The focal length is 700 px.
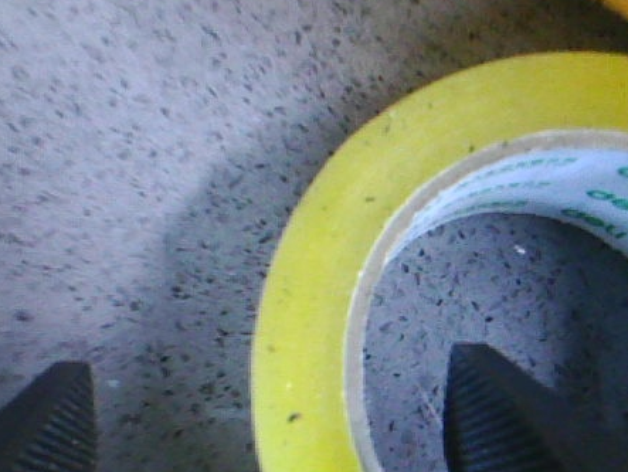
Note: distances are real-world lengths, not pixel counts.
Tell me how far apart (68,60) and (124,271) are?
5.4 cm

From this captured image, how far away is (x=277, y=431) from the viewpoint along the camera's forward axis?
0.345 feet

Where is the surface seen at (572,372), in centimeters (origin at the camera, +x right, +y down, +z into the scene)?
(5.5, 2.9, 15.2)

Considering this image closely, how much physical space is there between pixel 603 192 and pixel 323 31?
73mm

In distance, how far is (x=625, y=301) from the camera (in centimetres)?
15.6

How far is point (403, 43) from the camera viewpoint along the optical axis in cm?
16.6

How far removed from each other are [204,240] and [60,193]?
3.6 centimetres

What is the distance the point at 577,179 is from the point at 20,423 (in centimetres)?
10.4

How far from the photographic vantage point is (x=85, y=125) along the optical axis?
0.163 meters

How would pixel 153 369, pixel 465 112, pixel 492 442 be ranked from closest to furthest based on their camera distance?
pixel 492 442
pixel 465 112
pixel 153 369

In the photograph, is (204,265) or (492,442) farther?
(204,265)

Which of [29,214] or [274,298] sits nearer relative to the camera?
[274,298]

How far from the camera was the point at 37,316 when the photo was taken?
15.4cm

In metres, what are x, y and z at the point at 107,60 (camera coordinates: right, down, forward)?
(-0.050, -0.042, 0.166)

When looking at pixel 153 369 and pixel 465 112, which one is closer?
pixel 465 112

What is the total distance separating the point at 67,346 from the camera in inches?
6.02

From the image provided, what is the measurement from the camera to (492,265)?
0.156 metres

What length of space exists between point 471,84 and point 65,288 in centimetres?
9.7

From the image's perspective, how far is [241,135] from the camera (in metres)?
0.162

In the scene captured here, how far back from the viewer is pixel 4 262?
15.6 cm

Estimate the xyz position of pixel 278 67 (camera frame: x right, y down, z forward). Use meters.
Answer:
(-0.008, -0.040, 0.166)

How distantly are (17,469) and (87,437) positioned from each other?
0.024 m

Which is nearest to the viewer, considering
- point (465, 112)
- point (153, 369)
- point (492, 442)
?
point (492, 442)
